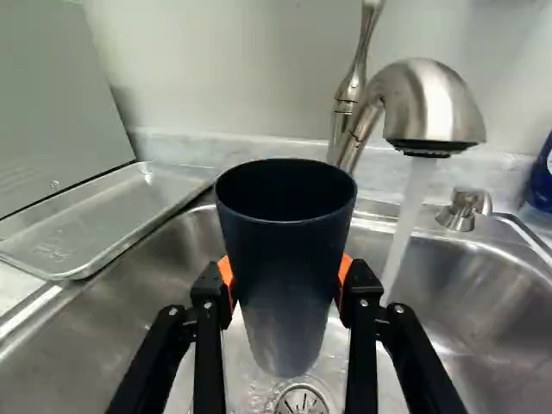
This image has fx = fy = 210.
- the faucet seen at (431, 104) depth estimate: 11 centimetres
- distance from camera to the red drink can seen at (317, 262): Not in the image
